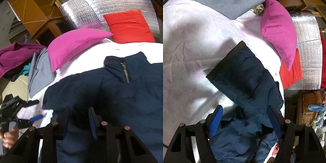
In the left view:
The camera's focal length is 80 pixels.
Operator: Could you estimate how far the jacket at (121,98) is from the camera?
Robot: Approx. 18.0 cm
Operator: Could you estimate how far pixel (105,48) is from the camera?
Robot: Approx. 40.0 cm
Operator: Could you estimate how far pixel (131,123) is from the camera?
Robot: Approx. 12.2 cm
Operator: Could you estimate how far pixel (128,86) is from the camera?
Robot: Approx. 18.5 cm
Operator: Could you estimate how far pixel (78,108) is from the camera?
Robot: Approx. 17.0 cm
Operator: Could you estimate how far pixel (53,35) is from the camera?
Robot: Approx. 68.5 cm
